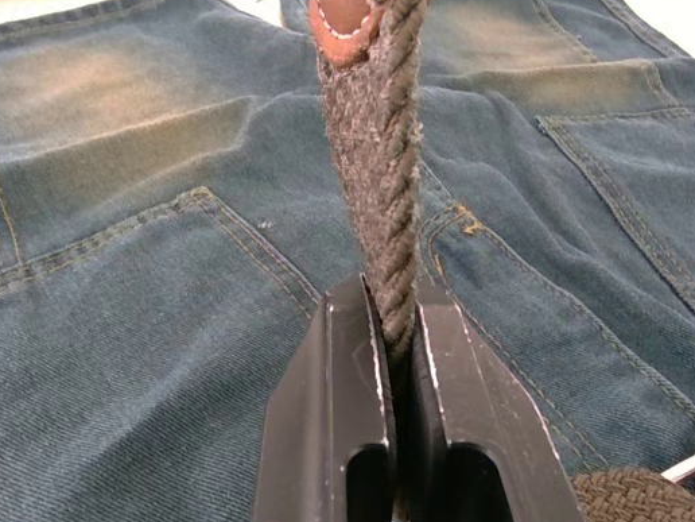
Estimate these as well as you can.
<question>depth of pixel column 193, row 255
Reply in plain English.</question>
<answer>Seen from the camera, pixel column 193, row 255 lies at a depth of 0.197 meters.</answer>
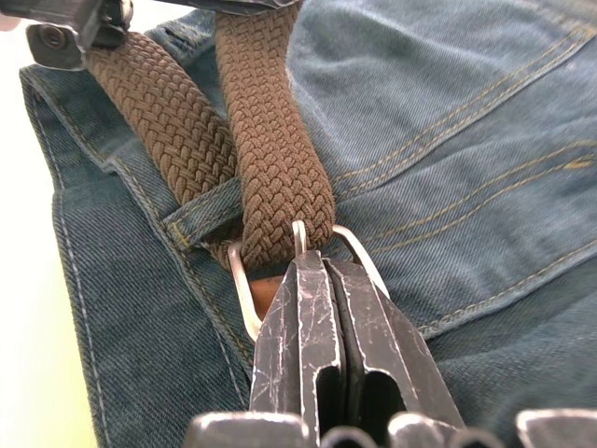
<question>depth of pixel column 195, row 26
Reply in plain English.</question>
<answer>Seen from the camera, pixel column 195, row 26 lies at a depth of 0.180 meters.</answer>
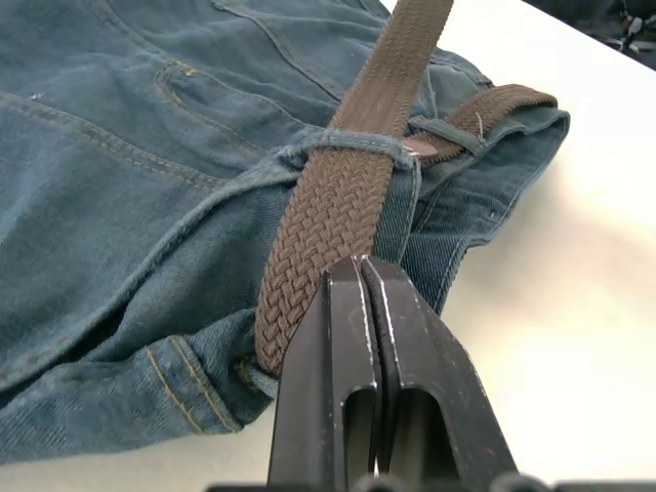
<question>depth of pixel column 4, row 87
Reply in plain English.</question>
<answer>Seen from the camera, pixel column 4, row 87 lies at a depth of 0.196 meters.</answer>
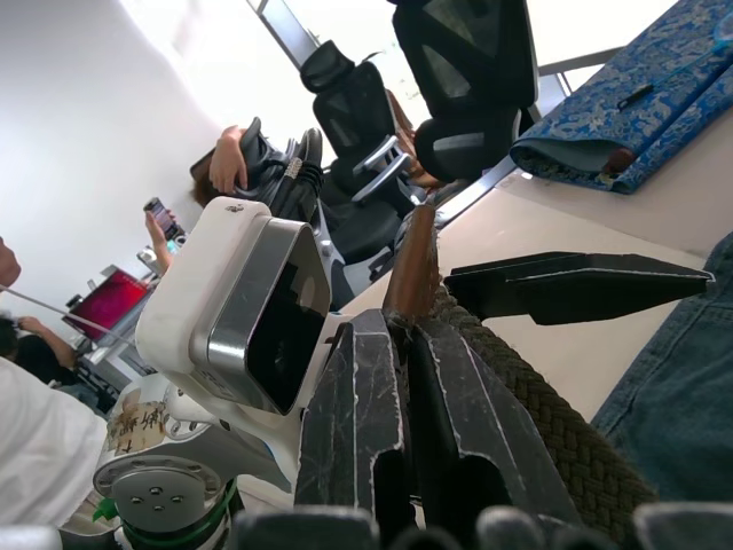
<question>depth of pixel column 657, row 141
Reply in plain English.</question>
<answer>Seen from the camera, pixel column 657, row 141 lies at a depth of 0.423 meters.</answer>
